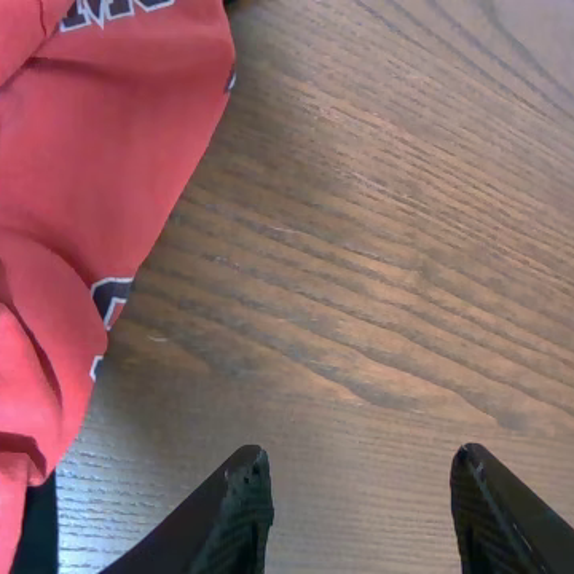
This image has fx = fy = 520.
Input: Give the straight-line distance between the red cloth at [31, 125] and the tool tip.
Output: The red cloth at [31, 125] is 16.0 centimeters away.
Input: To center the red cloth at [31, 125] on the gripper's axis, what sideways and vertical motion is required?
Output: You'd move 11.0 centimeters to the left and 4.6 centimeters up.
